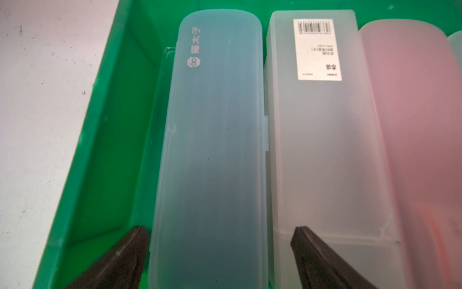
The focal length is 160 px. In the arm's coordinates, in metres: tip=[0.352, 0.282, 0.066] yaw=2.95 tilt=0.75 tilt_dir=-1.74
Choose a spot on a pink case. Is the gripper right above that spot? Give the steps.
Pink case: at (416, 77)
Where the gripper would land: (226, 235)
Offset right in the picture ≈ 0.155 m
Offset up in the picture ≈ 0.110 m
Picture right, in the arm's axes = (cos(yaw), sin(yaw)) = (cos(2.95), sin(2.95)) = (-0.982, 0.190)
Picture up, in the arm's axes = (-sin(yaw), cos(yaw)) = (-0.190, -0.982)
Move = offset right × picture right + offset up × picture up = 0.155 × (-0.982, 0.190) + 0.110 × (-0.190, -0.982) = (-0.173, -0.079) m
Goal = tip + move = (0.352, 0.282) + (-0.173, -0.079) = (0.179, 0.203) m
Distance to move = √((-0.173)² + (-0.079)²) = 0.190 m
Lined up (within 0.02 m)? 0.190 ≥ 0.02, so no
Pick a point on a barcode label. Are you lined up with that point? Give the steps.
Barcode label: at (307, 26)
Where the gripper would land: (226, 235)
Offset right in the picture ≈ 0.066 m
Offset up in the picture ≈ 0.149 m
Picture right, in the arm's axes = (cos(yaw), sin(yaw)) = (cos(2.95), sin(2.95)) = (-0.982, 0.190)
Picture up, in the arm's axes = (-sin(yaw), cos(yaw)) = (-0.190, -0.982)
Move = offset right × picture right + offset up × picture up = 0.066 × (-0.982, 0.190) + 0.149 × (-0.190, -0.982) = (-0.093, -0.134) m
Goal = tip + move = (0.352, 0.282) + (-0.093, -0.134) = (0.259, 0.148) m
Distance to move = √((-0.093)² + (-0.134)²) = 0.163 m
Lined up (within 0.02 m)? 0.163 ≥ 0.02, so no
